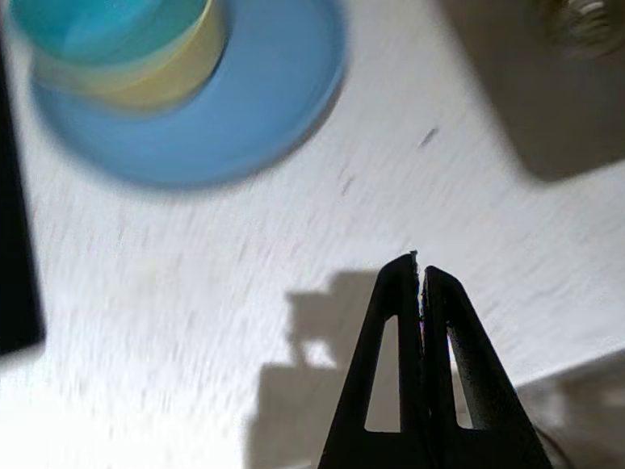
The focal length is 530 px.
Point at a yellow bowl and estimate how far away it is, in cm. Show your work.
Pixel: (141, 85)
Endpoints: (68, 91), (225, 41)
Span in the image = √((225 - 68)² + (91 - 41)²) = 165 px
Actual span ≈ 10.1 cm
Depth = focal length · actual span / span in the image = 530 · 10.1 / 165 = 32.4 cm
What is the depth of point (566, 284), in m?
0.295
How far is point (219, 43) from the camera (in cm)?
33.7
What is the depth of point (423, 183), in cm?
32.0
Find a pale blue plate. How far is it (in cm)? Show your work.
Pixel: (210, 142)
Endpoints: (80, 155), (345, 41)
Span in the image = √((345 - 80)² + (155 - 41)²) = 288 px
Actual span ≈ 18.2 cm
Depth = focal length · actual span / span in the image = 530 · 18.2 / 288 = 33.5 cm
